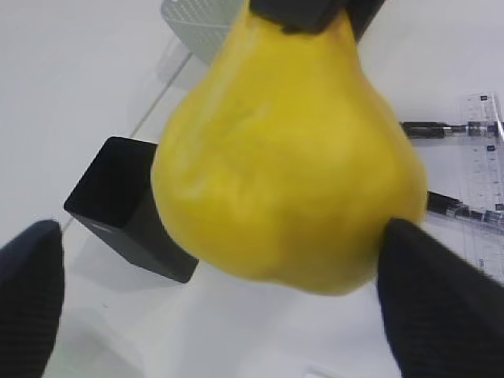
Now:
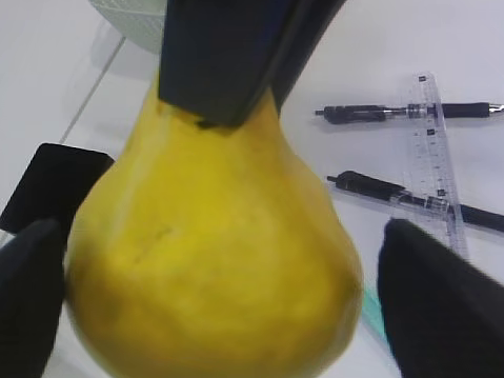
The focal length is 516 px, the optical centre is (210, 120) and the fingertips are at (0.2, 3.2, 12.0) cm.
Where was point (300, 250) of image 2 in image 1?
[370, 134]
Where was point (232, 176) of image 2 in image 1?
[311, 71]
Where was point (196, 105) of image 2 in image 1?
[284, 10]
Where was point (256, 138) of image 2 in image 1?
[335, 45]
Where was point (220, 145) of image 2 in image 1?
[302, 47]
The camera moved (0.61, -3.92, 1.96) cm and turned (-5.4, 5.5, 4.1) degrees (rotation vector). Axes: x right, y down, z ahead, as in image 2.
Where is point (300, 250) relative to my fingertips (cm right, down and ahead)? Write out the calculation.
In image 1: (370, 134)
Lens distortion: small
Corrected for the turn = (370, 134) rotated by (5.4, -5.5, -4.1) degrees = (316, 76)
Shift in y = 76 - 250 = -174 px
Pixels from centre = 76 - 120 = -44 px
Depth = (focal length * move down - pixels from centre * move ahead) / shift = (516 * (-3.92) - (-44) * 1.96) / (-174) = (-2022.72 - (-86.24)) / (-174) = -1936.48 / (-174) = 11.1 cm
Right of the camera = (x - centre x) * depth / focal length = (300 - 210) * 11.1 / 516 = 1.9 cm
Down from the camera = (y - centre y) * depth / focal length = (250 - 120) * 11.1 / 516 = 2.8 cm
From the fingertips = (right, down, depth) - fingertips = (1.9, 2.8, 11.1) - (0.2, 3.2, 12.0) = (1.7, -0.4, -0.9) cm
Between the fingers? yes
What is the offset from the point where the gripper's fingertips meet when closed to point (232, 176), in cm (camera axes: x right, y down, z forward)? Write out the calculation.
In image 1: (311, 71)
Lens distortion: small
Corrected for the turn = (311, 71) rotated by (5.4, -5.5, -4.1) degrees = (256, 17)
Shift in y = 17 - 176 = -159 px
Pixels from centre = 17 - 120 = -103 px
Depth = (focal length * move down - pixels from centre * move ahead) / shift = (516 * (-3.92) - (-103) * 1.96) / (-159) = (-2022.72 - (-201.88)) / (-159) = -1820.84 / (-159) = 11.5 cm
Right of the camera = (x - centre x) * depth / focal length = (232 - 210) * 11.5 / 516 = 0.5 cm
Down from the camera = (y - centre y) * depth / focal length = (176 - 120) * 11.5 / 516 = 1.2 cm
From the fingertips = (right, down, depth) - fingertips = (0.5, 1.2, 11.5) - (0.2, 3.2, 12.0) = (0.3, -2.0, -0.5) cm
Between the fingers? no
